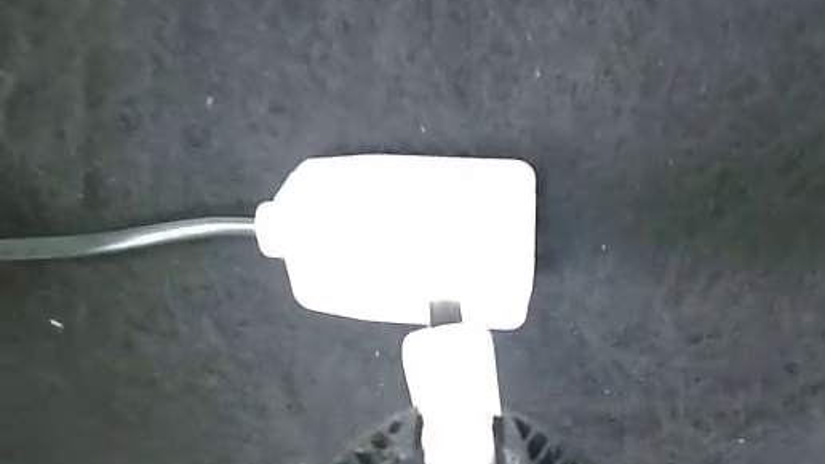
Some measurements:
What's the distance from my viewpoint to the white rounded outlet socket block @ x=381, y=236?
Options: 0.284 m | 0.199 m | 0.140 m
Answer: 0.140 m
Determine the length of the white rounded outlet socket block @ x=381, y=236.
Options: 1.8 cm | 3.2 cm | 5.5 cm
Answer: 5.5 cm
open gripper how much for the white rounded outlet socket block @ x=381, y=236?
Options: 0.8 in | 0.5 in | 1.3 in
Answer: 1.3 in
